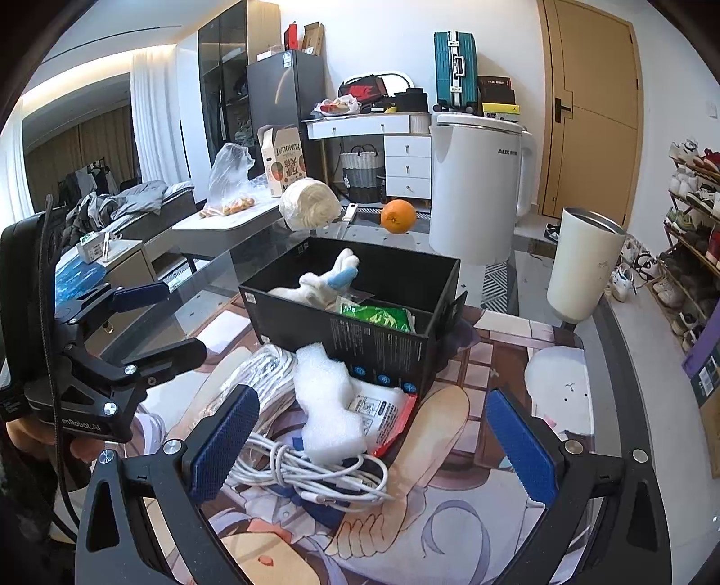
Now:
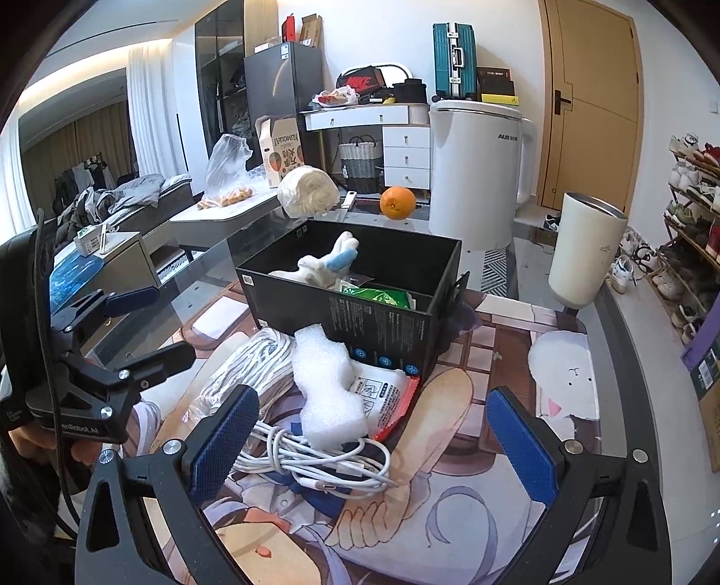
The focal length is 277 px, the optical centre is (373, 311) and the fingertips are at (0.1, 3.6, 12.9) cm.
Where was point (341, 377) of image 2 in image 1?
[341, 397]
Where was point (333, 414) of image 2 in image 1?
[334, 432]
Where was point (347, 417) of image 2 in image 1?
[346, 435]
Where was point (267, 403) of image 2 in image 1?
[269, 419]
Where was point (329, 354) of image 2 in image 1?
[330, 374]
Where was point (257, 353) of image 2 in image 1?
[260, 370]
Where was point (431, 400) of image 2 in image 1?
[428, 417]
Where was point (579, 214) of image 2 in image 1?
[577, 229]
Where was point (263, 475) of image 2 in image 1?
[266, 487]
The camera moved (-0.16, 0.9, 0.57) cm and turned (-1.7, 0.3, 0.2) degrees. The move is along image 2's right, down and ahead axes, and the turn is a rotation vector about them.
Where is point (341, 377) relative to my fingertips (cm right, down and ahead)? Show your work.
Same point in image 1: (341, 397)
Lens distortion: too large to triangulate
Depth: about 16.9 cm
Right of the camera = (x - centre x) * depth / focal length = (341 - 373) * 16.9 / 277 = -2.0 cm
Down from the camera = (y - centre y) * depth / focal length = (377 - 311) * 16.9 / 277 = 4.0 cm
Offset = (right, down, depth) - fingertips = (-2.0, 4.0, 16.9) - (0.1, 3.6, 12.9) = (-2.1, 0.4, 4.0) cm
Between the fingers? no
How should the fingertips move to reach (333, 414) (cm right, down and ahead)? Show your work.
Same point in image 1: (334, 432)
Lens distortion: small
Corrected for the turn = (334, 432) rotated by (1.7, -0.3, -0.2) degrees = (333, 423)
Disparity in y = 423 - 414 = 9 px, too small to triangulate
Depth: about 14.4 cm
Right of the camera: about -2.2 cm
Down from the camera: about 5.7 cm
Offset = (right, down, depth) - fingertips = (-2.2, 5.7, 14.4) - (0.1, 3.6, 12.9) = (-2.3, 2.1, 1.5) cm
Between the fingers? no
